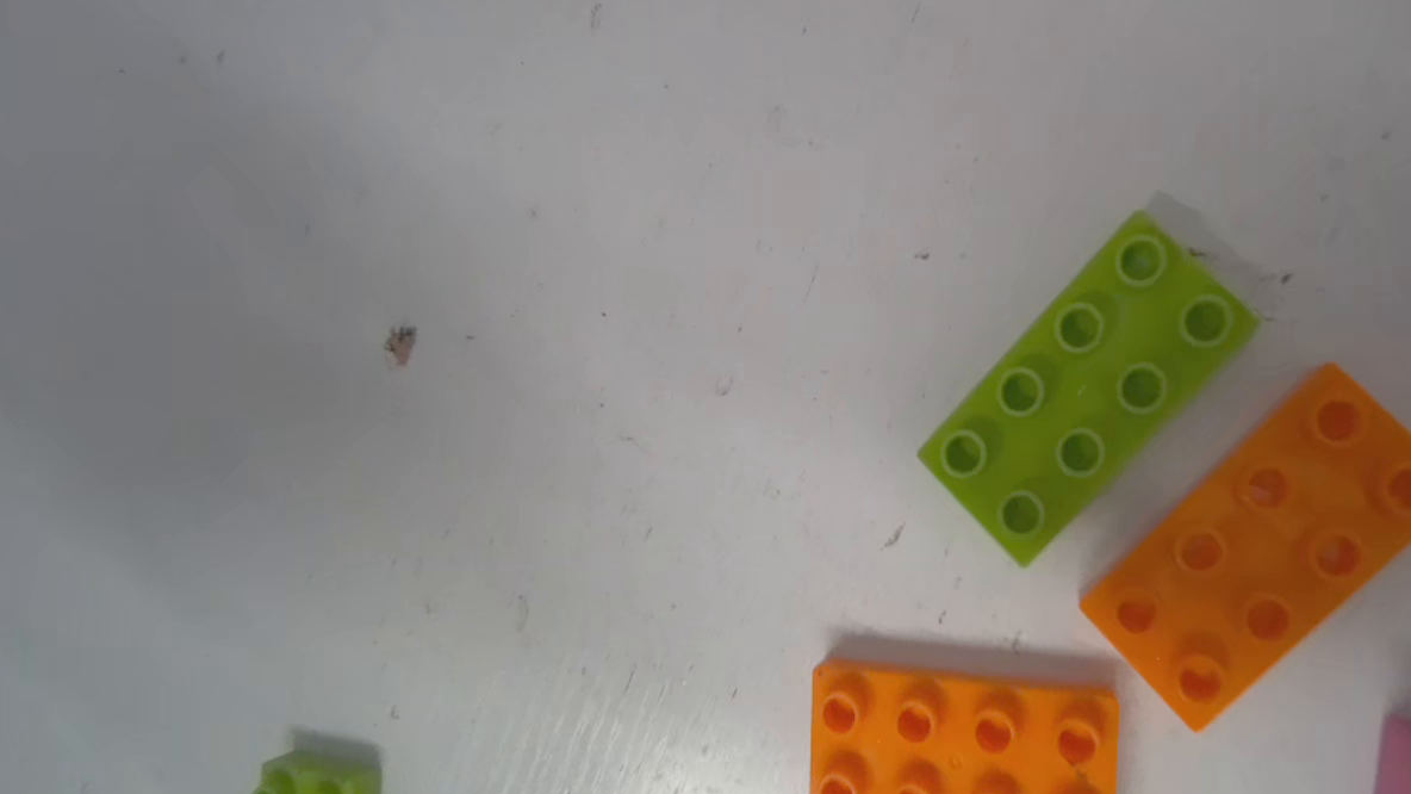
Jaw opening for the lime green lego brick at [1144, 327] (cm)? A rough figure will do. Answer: 3 cm
